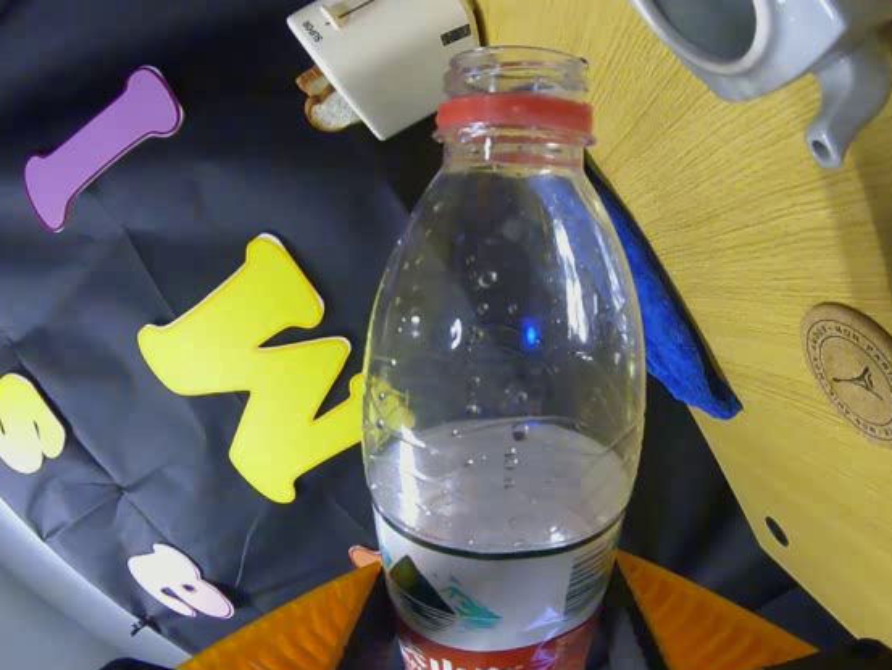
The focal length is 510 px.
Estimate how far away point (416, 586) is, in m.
0.104
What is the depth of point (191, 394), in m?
0.612
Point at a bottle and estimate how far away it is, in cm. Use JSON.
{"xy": [507, 341], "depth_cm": 9.0}
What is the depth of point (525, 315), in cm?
9.0
